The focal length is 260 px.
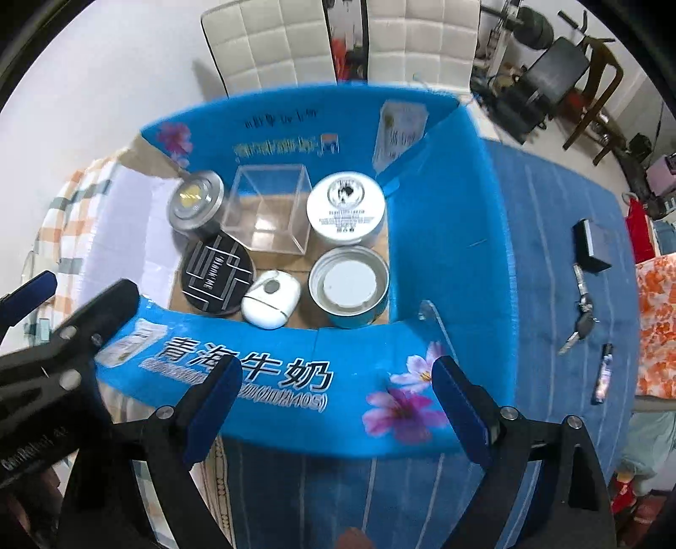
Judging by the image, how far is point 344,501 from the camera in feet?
0.626

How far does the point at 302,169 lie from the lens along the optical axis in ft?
0.733

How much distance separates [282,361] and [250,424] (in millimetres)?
63

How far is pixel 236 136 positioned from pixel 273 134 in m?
0.038

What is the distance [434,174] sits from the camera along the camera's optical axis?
0.612ft

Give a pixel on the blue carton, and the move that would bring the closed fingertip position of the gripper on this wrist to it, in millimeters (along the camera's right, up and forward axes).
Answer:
[444, 220], offset (79, 86, 47)

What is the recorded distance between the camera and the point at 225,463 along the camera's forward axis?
0.679ft

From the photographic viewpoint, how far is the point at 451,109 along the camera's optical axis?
0.161 meters

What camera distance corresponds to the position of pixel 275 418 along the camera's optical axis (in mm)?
128

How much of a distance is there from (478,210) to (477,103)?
0.892 meters

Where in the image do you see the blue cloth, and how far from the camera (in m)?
[549, 237], 0.231 m

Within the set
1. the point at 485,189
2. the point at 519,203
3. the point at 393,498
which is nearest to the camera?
the point at 485,189

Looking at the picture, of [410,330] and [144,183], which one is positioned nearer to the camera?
[410,330]

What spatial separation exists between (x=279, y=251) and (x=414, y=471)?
0.826ft

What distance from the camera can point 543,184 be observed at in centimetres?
24.5

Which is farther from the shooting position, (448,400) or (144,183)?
(144,183)

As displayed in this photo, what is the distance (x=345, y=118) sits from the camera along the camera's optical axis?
18.9 cm

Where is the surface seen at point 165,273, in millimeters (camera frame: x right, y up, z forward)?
(-190, 15, 246)

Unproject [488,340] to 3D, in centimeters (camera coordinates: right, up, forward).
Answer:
(8.7, -3.0, 12.7)
